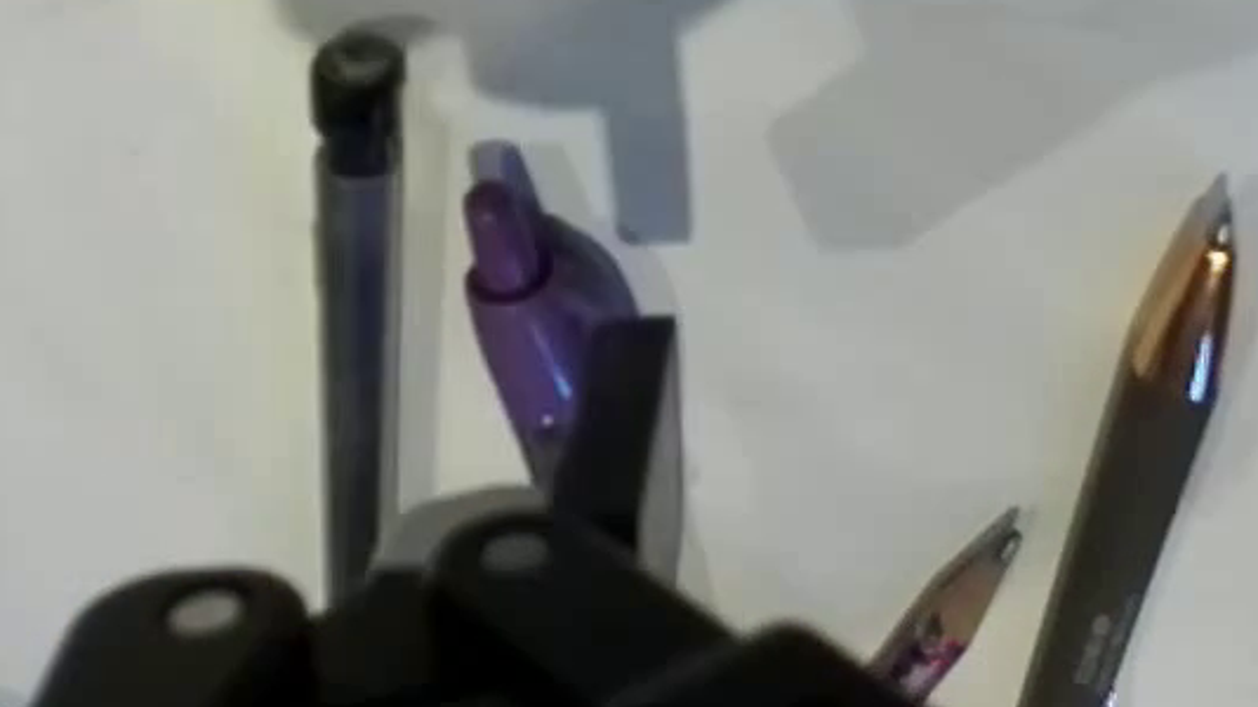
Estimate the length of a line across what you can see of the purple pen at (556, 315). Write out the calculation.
Real span: about 1.6 cm
Edge pixels: (481, 346), (627, 287)
Span in the image = sqrt((627 - 481)^2 + (346 - 287)^2) = 157 px
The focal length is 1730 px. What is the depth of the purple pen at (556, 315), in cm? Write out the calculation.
Depth = focal length * real span / span in the image = 1730 * 1.6 / 157 = 17.6 cm
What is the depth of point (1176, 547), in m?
0.22
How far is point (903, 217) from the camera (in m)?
0.18
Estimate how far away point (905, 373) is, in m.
0.19
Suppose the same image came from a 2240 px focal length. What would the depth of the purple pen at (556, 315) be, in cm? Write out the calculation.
Depth = focal length * real span / span in the image = 2240 * 1.6 / 157 = 22.8 cm
